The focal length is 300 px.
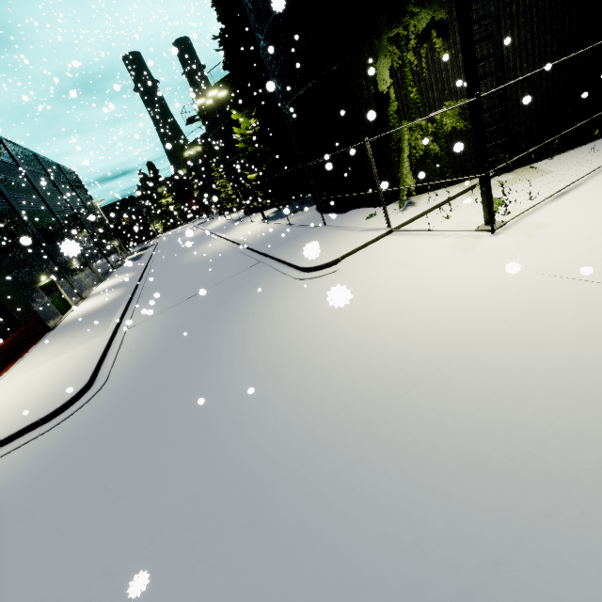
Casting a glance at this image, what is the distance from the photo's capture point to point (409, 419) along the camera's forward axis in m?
3.99

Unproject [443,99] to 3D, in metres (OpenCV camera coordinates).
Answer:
(5.23, -7.41, 11.05)

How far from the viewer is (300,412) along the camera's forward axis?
190 inches

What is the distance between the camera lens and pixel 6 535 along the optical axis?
494 cm

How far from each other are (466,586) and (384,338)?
3641 mm

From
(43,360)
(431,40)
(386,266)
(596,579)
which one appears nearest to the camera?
(596,579)

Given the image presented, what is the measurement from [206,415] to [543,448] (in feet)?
16.6

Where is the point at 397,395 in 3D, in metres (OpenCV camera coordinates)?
(1.41, 1.38, 4.39)

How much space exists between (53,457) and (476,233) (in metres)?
11.2

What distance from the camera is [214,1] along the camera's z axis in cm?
2108

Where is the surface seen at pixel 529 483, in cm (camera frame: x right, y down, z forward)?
(219, 176, 290)

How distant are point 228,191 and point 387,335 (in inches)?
1864

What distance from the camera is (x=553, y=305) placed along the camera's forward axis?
15.8ft

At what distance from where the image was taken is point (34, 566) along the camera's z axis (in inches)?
166

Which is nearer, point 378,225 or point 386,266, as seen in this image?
point 386,266

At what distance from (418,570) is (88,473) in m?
5.74

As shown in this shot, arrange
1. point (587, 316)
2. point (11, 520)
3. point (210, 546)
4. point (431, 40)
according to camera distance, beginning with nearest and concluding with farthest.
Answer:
point (210, 546)
point (587, 316)
point (11, 520)
point (431, 40)

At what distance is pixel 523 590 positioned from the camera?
91.4 inches

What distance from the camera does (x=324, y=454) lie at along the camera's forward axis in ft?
13.1

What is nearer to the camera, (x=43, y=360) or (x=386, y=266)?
(x=386, y=266)

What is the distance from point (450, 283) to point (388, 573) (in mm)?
5325

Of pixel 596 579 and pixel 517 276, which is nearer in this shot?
pixel 596 579

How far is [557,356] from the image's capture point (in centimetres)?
397
